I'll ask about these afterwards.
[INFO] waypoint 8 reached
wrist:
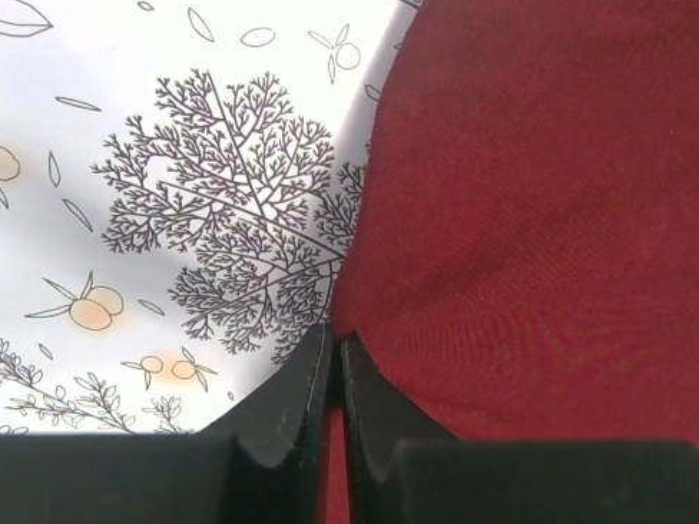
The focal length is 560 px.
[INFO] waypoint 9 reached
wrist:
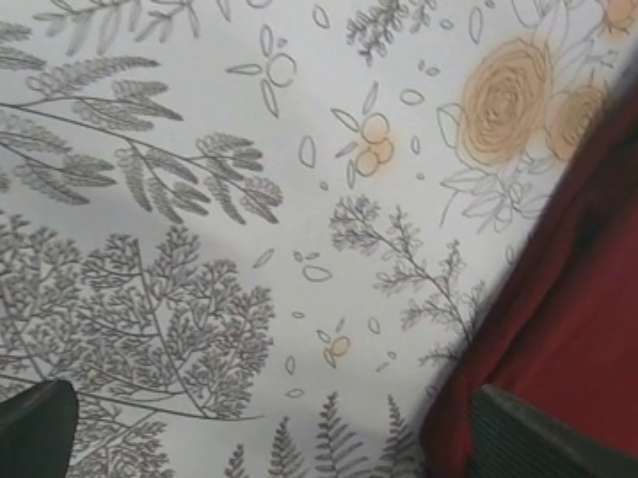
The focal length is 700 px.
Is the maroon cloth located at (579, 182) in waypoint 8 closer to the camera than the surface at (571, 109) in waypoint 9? yes
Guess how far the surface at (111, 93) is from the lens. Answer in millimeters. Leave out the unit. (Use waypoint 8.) 121
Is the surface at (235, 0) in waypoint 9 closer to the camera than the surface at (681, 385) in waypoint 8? yes
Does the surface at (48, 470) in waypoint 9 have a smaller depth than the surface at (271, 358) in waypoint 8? yes
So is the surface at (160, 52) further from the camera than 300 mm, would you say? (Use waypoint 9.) no
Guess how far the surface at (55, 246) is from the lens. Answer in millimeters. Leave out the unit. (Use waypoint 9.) 159
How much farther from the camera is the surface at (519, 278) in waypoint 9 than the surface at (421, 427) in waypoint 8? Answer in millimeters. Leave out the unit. 182
